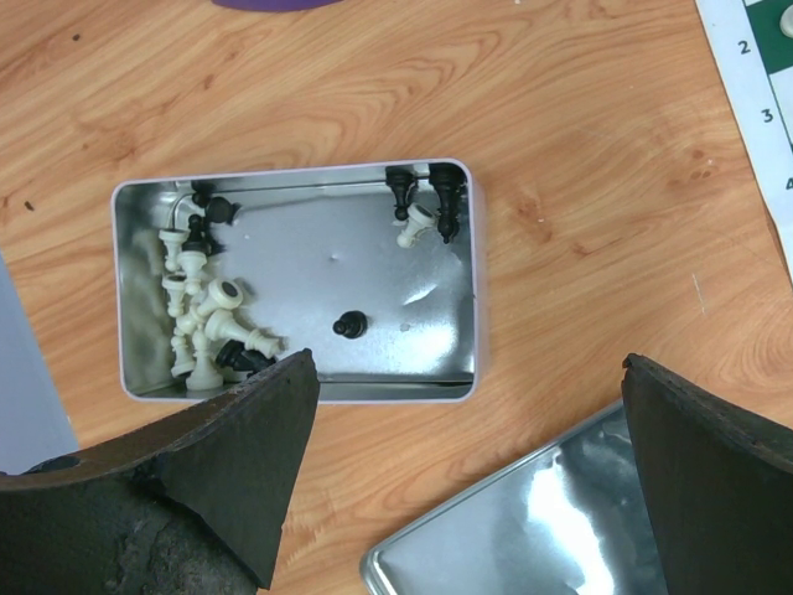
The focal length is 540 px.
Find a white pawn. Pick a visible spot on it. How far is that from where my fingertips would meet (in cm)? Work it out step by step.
Where the fingertips would meet: pixel (469, 365), depth ≈ 14.9 cm
White pawn: pixel (222, 327), depth ≈ 30.1 cm
Ahead = object depth − fingertip depth = 30.1 − 14.9 = 15.2 cm
Right of the fingertips ≈ -14.1 cm
Down from the fingertips ≈ -0.3 cm
Distance = √(ahead² + right² + down²) = √(15.2² + (-14.1)² + (-0.3)²) = 20.7 cm
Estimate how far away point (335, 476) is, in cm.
31.7
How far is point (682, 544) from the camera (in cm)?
10.8
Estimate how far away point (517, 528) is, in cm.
30.0
